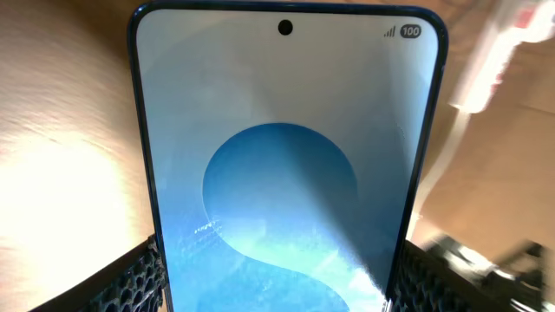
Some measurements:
So which is further, the spot at pixel (540,180) or the spot at pixel (257,17)?
A) the spot at pixel (257,17)
B) the spot at pixel (540,180)
B)
How much extra distance from the camera does the spot at pixel (508,155) have compared with the spot at pixel (336,77)?
A) 1385mm
B) 651mm
B)
How far is the spot at pixel (269,204) from where the picture was taken?
A) 81mm
B) 39mm
A)
Would the spot at pixel (44,223) be more than 100mm from the camera in this shot?
A) No
B) Yes
B)
From where this photo was taken, how far away is the spot at pixel (510,196)?
A) 1377mm
B) 724mm
B)
